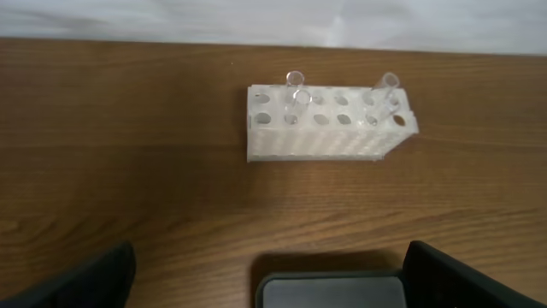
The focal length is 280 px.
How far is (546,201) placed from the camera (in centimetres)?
37.2

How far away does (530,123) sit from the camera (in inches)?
16.47

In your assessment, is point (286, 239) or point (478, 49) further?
point (478, 49)

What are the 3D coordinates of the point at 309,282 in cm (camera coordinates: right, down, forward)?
(4.7, 14.3, 30.8)

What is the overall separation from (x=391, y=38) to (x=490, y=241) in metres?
0.314

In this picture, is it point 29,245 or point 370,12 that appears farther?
point 370,12

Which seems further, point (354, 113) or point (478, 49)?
point (478, 49)

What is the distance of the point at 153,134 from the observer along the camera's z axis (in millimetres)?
361

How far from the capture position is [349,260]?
32.3cm

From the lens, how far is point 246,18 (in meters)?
0.385

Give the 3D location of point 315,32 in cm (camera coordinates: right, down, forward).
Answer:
(7.3, -18.2, 41.4)

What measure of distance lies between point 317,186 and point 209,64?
23.5cm

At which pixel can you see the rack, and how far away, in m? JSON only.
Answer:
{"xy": [329, 129], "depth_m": 0.286}

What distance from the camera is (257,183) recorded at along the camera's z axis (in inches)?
13.74

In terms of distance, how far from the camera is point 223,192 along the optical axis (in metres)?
0.341

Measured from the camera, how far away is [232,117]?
379 millimetres

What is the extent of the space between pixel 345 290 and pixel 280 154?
171 millimetres

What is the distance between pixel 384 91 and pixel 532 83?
0.340 metres
